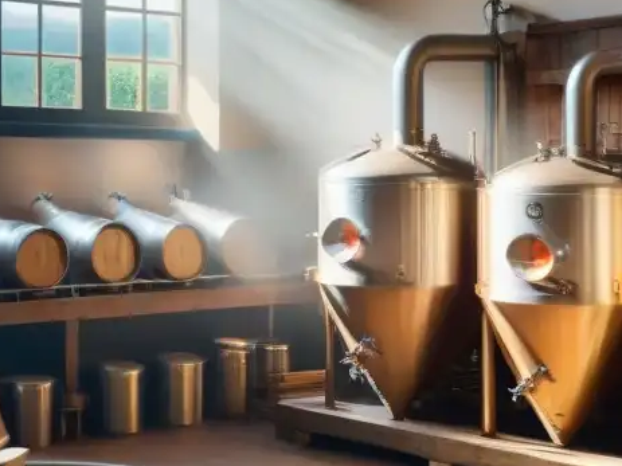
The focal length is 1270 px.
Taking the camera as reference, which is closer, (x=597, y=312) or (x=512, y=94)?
(x=597, y=312)

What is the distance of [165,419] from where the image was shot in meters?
8.24

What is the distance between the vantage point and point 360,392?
27.9 ft

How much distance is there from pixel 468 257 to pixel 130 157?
3.33m

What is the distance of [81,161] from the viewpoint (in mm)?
9135

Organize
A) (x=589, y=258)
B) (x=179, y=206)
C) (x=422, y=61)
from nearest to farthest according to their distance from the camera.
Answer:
(x=589, y=258)
(x=422, y=61)
(x=179, y=206)

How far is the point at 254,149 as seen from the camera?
9.86 m

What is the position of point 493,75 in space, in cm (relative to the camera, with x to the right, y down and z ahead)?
(123, -107, 875)

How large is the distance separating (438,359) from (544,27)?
8.31 ft

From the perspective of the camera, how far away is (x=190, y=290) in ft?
27.3

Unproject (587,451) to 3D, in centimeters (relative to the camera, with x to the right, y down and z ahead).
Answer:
(136, 108, 653)

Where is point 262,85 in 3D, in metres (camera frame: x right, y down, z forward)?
(-0.38, -1.15, 9.91)

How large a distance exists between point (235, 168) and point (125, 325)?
161 cm

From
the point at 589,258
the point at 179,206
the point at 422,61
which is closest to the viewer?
the point at 589,258

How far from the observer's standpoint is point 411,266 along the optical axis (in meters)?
6.87

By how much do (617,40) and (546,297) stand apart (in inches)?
94.5

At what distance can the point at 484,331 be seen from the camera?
22.1 feet

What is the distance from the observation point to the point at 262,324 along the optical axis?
9.53m

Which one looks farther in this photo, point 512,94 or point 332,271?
point 512,94

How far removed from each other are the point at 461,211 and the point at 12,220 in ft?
9.85

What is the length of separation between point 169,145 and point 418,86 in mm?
2772

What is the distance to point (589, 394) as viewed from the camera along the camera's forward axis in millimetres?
6407

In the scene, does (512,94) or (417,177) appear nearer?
(417,177)
